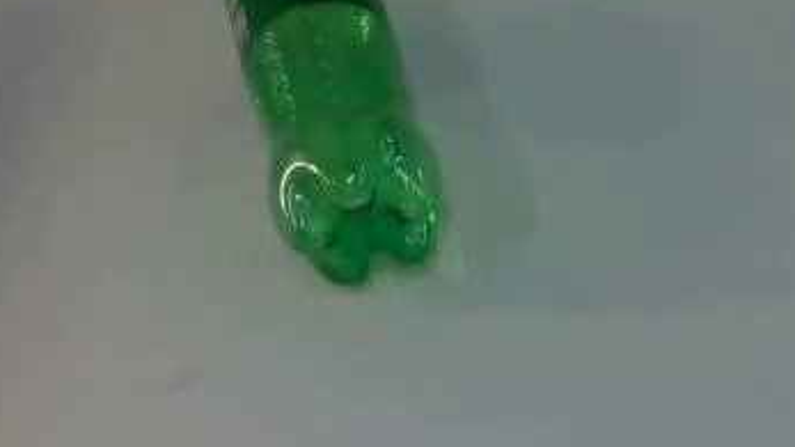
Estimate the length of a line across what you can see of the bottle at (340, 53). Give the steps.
Real size ≈ 5.7 cm
Endpoints: (247, 81), (394, 38)
Size in pixels = √((394 − 247)² + (81 − 38)²) = 153 px
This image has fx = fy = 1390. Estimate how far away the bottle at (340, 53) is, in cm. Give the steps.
Distance from the camera = focal length × real size / size in pixels = 1390 × 5.7 / 153 = 51.8 cm
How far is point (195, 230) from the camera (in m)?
0.538
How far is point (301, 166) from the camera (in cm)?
48.5
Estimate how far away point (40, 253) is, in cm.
53.5
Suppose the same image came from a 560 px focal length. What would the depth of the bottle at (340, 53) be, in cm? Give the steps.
Distance from the camera = focal length × real size / size in pixels = 560 × 5.7 / 153 = 20.9 cm
